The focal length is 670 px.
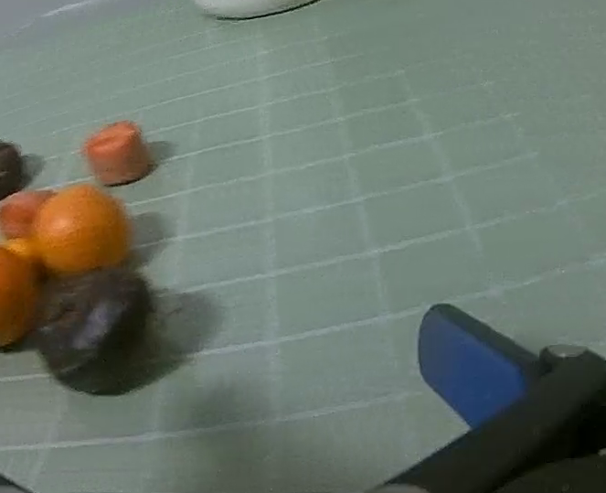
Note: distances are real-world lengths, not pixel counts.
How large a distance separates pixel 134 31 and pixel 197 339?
354 millimetres

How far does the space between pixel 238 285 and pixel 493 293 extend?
0.091m

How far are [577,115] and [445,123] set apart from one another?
6.1 centimetres

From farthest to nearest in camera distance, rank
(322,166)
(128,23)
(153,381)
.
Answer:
(128,23) > (322,166) > (153,381)

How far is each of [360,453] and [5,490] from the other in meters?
0.131

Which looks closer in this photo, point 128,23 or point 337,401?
point 337,401

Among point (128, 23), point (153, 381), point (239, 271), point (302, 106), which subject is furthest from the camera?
point (128, 23)

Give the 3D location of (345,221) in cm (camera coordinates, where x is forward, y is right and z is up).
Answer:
(26.2, 1.7, 0.9)

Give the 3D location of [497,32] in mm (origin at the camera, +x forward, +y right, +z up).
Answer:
(358, 112, 116)

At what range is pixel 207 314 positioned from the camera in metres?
0.239

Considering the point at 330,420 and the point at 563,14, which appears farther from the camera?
the point at 563,14

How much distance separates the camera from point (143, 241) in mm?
283

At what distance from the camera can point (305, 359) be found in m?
0.212

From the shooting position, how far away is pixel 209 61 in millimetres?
417

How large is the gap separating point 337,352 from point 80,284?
0.088 m

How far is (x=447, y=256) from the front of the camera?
23.4cm

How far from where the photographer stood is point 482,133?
0.940 feet

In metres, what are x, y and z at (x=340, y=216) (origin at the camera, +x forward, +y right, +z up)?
(0.265, 0.015, 0.012)

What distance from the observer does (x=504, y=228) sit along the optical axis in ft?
0.778

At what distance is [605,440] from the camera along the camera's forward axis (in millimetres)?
88

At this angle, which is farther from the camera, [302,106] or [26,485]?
[302,106]

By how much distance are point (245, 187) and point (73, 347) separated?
4.72 inches

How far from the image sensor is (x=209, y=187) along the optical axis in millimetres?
304
